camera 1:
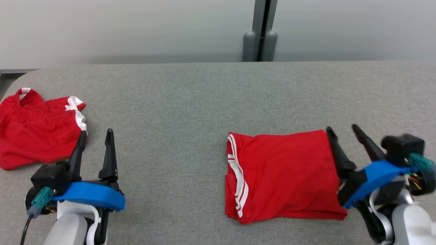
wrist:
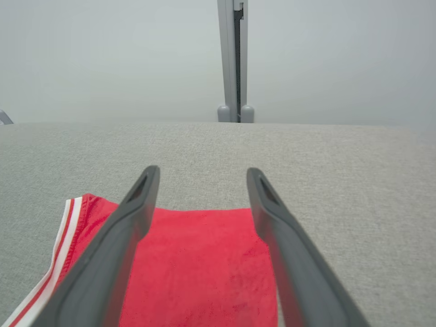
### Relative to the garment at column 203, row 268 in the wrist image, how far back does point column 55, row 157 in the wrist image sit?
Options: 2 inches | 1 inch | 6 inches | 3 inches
6 inches

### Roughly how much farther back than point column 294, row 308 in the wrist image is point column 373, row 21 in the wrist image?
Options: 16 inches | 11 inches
16 inches

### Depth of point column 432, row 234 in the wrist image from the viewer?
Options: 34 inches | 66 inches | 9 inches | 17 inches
9 inches

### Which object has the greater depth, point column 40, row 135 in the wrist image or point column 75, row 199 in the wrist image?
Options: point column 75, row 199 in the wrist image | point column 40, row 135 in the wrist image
point column 40, row 135 in the wrist image

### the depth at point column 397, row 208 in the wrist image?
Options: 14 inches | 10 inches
10 inches

